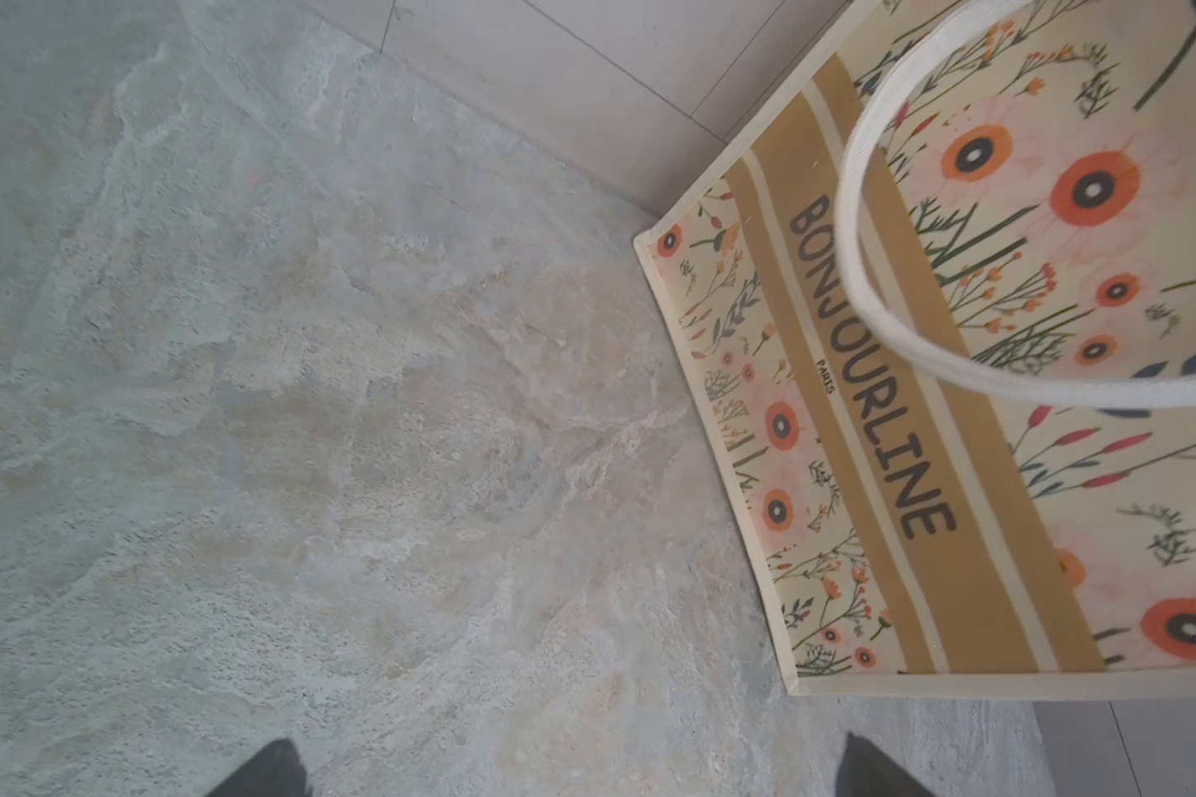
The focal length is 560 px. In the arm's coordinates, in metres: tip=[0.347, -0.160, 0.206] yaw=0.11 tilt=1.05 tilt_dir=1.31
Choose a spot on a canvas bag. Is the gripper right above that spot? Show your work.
Canvas bag: at (1126, 211)
Going straight down, the gripper lands at: (333, 746)
Offset right in the picture ~ 0.243 m
Offset up in the picture ~ 0.197 m
Picture right, in the arm's axes = (cos(yaw), sin(yaw)) = (cos(0.11), sin(0.11)) = (0.994, 0.110)
Picture up, in the arm's axes = (-sin(yaw), cos(yaw)) = (-0.110, 0.994)
Move = offset right * picture right + offset up * picture up = 0.243 * (0.994, 0.110) + 0.197 * (-0.110, 0.994) = (0.220, 0.223) m
Target = tip + move = (0.347, -0.160) + (0.220, 0.223) = (0.567, 0.063) m
Distance to move = sqrt(0.220**2 + 0.223**2) = 0.313 m
Lined up (within 0.02 m)? 0.313 >= 0.02, so no
